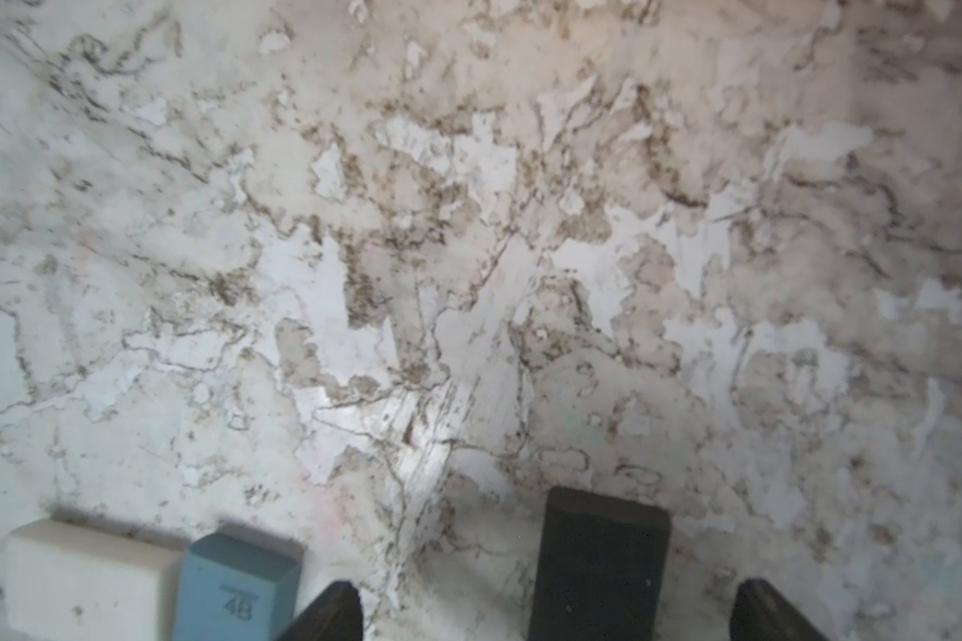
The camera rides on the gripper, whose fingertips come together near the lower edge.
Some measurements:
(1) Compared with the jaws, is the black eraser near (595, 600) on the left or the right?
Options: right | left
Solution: right
